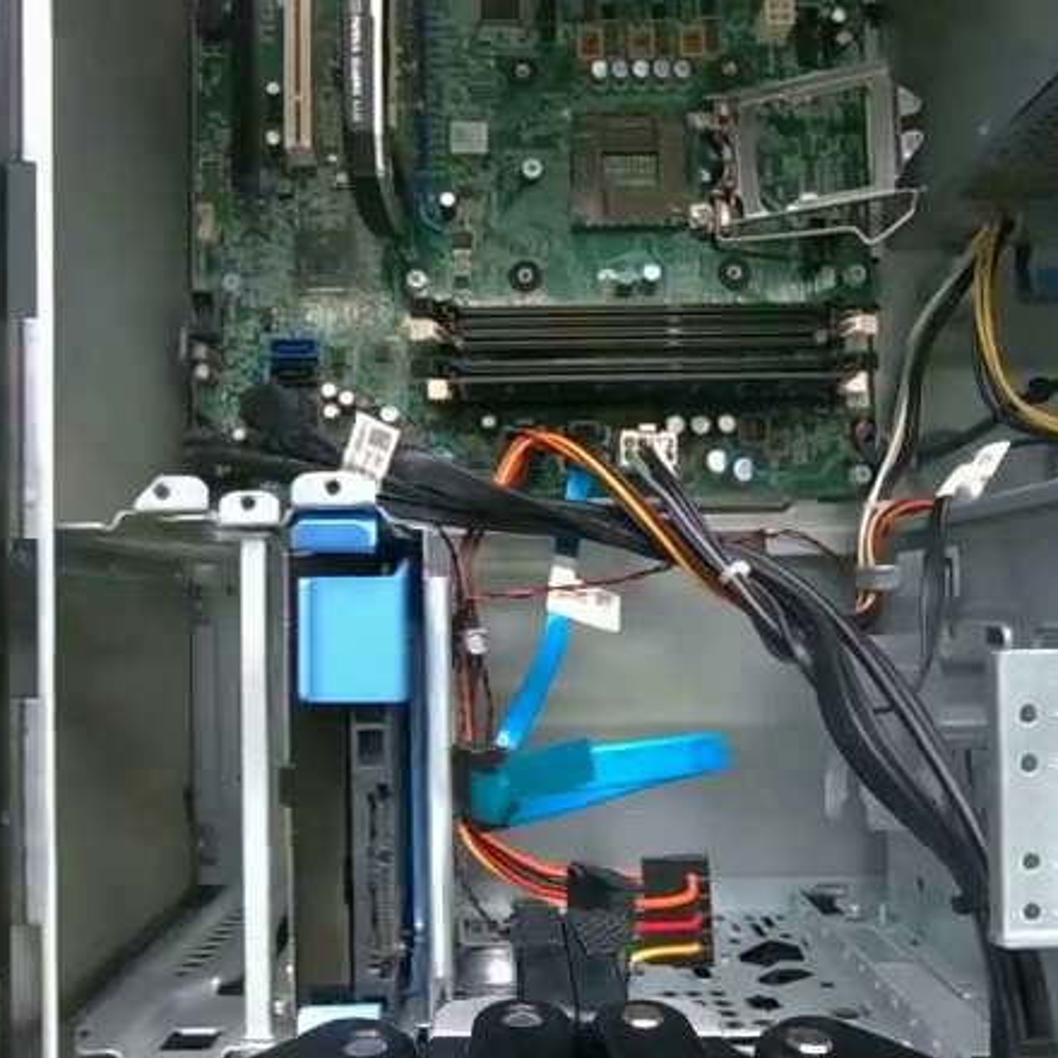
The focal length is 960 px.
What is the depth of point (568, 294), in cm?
34.0
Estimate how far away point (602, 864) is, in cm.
35.3
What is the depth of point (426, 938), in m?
0.208
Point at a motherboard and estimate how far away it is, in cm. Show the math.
Position in the image: (491, 217)
Edges: (195, 241), (871, 254)
Size in the image = √((871 - 195)² + (254 - 241)²) = 676 px
Physical size ≈ 24.0 cm
Distance from the camera = focal length × physical size / size in the image = 960 × 24.0 / 676 = 34.1 cm
